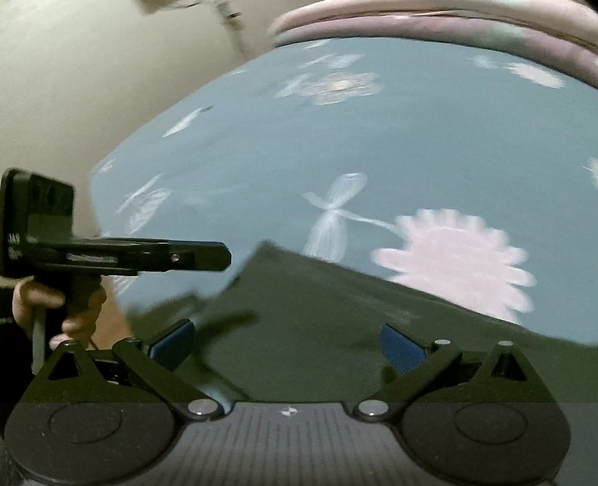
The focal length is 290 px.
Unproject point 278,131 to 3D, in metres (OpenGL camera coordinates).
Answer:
(-0.036, 0.197, -0.483)

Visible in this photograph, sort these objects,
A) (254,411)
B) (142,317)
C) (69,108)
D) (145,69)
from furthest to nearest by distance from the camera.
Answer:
(145,69), (69,108), (142,317), (254,411)

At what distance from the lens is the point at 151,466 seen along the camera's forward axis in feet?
0.112

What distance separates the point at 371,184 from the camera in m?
0.324

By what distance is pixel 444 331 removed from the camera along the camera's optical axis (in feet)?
0.620

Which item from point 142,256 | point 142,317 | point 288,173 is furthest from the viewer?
point 288,173

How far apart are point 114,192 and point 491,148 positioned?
764 millimetres

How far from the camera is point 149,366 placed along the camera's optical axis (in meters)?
0.070

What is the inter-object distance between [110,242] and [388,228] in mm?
258

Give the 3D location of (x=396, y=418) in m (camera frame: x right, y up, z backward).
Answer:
(0.022, -0.039, -0.054)

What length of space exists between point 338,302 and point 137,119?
1.598 meters

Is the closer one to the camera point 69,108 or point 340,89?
point 340,89

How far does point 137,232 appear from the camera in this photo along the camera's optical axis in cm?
44.2

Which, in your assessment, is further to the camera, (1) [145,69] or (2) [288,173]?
(1) [145,69]

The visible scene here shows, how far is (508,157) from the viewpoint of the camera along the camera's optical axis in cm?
28.8

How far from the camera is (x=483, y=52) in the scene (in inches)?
21.05

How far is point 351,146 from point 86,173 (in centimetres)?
151.2

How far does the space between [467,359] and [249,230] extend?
0.946 feet

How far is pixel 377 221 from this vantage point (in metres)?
0.287

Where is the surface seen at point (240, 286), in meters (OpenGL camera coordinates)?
(-0.058, -0.043, -0.281)

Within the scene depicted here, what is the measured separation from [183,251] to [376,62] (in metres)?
0.660

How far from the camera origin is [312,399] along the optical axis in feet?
0.624

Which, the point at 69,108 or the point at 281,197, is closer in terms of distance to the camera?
the point at 281,197
